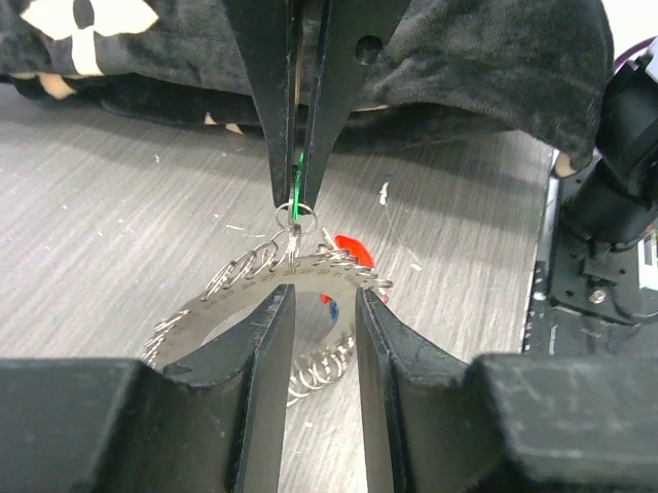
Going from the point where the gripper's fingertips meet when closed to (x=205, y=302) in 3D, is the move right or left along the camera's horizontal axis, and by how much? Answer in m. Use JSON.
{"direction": "left", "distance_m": 0.056}

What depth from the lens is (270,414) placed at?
3.47 inches

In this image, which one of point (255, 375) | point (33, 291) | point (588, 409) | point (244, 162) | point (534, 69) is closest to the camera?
point (588, 409)

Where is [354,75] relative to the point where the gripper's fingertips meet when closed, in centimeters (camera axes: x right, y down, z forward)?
(1.0, -6.8, -3.0)

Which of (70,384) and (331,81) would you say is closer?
(70,384)

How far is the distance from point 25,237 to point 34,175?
0.087 meters

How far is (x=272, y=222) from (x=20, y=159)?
0.972 ft

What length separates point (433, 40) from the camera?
0.299m

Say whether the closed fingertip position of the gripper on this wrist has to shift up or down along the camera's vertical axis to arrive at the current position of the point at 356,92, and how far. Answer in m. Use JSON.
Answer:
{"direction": "up", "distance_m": 0.065}

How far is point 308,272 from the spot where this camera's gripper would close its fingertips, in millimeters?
44

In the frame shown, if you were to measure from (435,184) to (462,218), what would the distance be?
0.049m

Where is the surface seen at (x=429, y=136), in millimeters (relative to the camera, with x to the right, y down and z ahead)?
(94, -106, 378)

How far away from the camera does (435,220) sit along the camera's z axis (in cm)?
38.6

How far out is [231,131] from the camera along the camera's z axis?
46.2cm

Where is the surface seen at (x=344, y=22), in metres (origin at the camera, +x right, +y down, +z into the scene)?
(0.004, -0.060, 0.105)

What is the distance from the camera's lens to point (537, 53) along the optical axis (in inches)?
10.78

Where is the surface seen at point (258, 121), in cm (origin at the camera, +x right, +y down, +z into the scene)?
(-7.1, -12.6, 40.2)

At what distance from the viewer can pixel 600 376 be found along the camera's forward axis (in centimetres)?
3.4

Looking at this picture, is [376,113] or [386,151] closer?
[376,113]

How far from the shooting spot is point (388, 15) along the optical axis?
0.103 meters

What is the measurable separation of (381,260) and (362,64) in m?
0.254

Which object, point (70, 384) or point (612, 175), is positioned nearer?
point (70, 384)

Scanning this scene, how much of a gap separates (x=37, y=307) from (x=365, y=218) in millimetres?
293

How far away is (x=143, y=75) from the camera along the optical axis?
397mm

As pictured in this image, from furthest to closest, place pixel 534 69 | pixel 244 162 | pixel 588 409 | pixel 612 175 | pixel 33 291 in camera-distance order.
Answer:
pixel 244 162, pixel 33 291, pixel 612 175, pixel 534 69, pixel 588 409

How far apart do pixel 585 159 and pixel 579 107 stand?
37 millimetres

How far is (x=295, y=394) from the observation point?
0.282 meters
